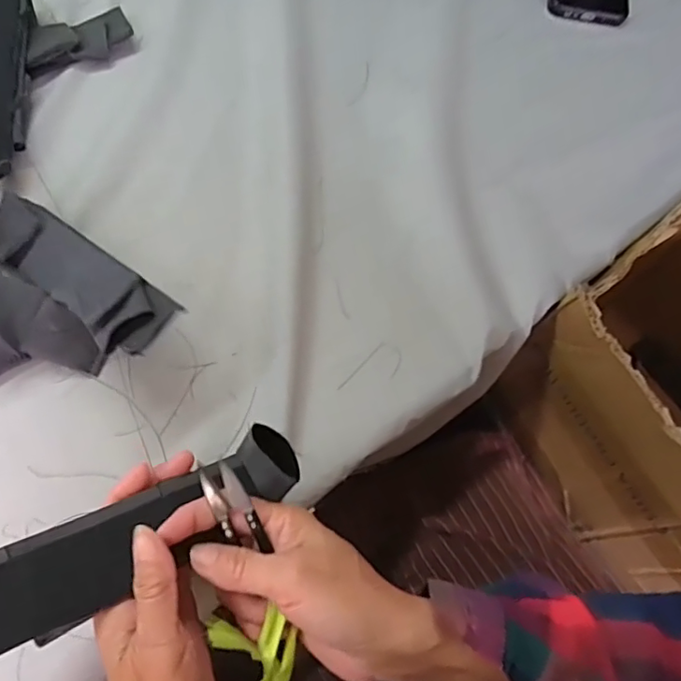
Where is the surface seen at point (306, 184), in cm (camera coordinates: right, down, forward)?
(-3.0, -12.5, 46.4)

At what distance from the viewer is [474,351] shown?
439 mm

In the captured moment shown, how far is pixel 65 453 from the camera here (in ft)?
1.203

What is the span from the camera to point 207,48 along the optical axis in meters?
0.515

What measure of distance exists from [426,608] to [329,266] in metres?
0.256

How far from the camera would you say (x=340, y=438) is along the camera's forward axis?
396 mm

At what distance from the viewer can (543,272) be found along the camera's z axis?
1.547 ft

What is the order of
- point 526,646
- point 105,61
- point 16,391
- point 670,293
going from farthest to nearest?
point 670,293, point 105,61, point 16,391, point 526,646

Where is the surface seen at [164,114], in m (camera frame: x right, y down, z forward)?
(-0.154, -0.194, 0.485)

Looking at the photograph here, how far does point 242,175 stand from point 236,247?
0.068 metres

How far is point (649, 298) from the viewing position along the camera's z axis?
3.351 feet

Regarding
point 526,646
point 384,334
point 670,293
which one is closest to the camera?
point 526,646

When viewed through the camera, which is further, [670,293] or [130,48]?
[670,293]

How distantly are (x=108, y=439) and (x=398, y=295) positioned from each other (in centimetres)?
23.9

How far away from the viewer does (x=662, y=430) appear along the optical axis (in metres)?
0.426

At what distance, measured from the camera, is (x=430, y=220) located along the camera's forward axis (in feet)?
1.542

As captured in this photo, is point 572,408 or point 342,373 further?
point 572,408

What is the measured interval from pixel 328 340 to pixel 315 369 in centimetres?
2.6

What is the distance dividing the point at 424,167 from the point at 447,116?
0.056m

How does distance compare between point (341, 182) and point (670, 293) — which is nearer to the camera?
point (341, 182)

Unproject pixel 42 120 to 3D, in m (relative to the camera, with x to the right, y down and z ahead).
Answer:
(-0.248, -0.183, 0.456)

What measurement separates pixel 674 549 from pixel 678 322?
2.051 feet

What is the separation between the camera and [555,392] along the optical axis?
518 millimetres
